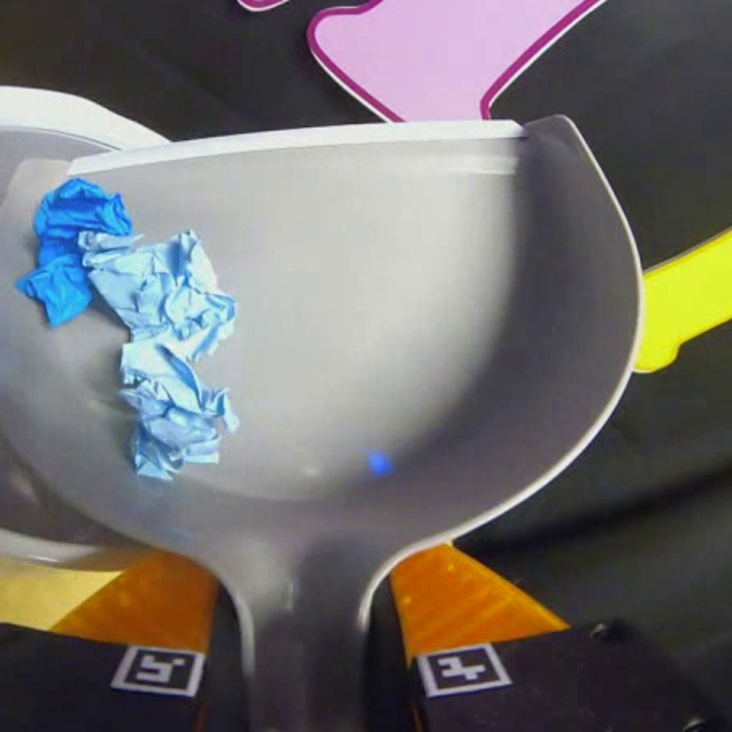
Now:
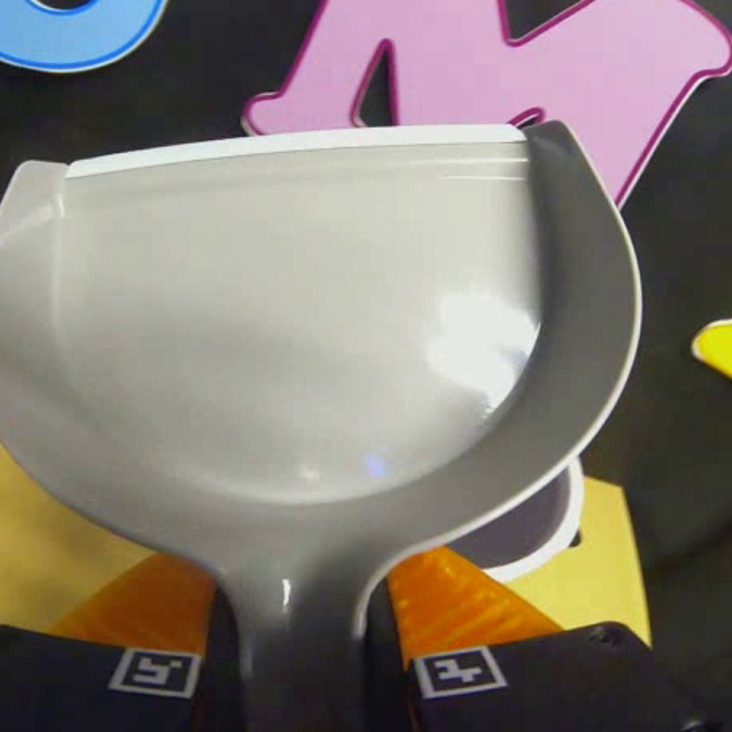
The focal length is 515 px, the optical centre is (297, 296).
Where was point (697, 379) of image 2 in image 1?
hidden
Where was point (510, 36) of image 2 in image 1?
out of view
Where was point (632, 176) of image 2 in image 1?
[537, 52]
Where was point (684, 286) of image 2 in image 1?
hidden
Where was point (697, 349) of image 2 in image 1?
hidden
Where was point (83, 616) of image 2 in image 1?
on the gripper
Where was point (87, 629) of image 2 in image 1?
on the gripper
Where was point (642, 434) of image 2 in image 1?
hidden
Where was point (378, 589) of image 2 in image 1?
on the gripper
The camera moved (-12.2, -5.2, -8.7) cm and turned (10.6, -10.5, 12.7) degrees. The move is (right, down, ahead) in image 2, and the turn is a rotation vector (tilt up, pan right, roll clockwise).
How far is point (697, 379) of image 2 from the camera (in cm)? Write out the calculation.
In image 1: hidden, so can't triangulate
Estimated depth ≈ 46.3 cm
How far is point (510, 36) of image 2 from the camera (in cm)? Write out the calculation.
In image 1: out of view, so can't triangulate
Estimated depth ≈ 34.5 cm
